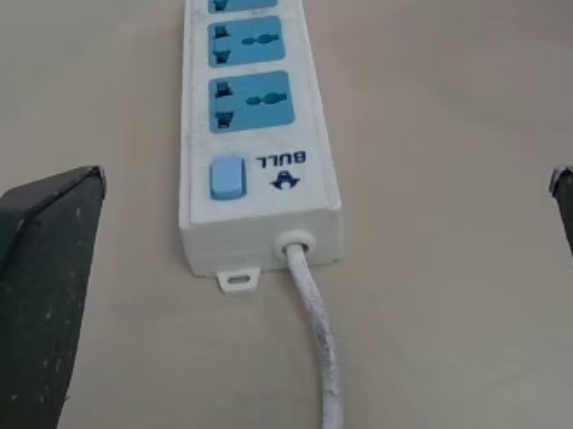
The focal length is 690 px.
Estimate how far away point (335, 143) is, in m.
0.301
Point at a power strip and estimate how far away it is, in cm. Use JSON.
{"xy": [257, 181], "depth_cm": 24.7}
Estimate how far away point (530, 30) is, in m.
0.343
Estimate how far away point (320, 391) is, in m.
0.223
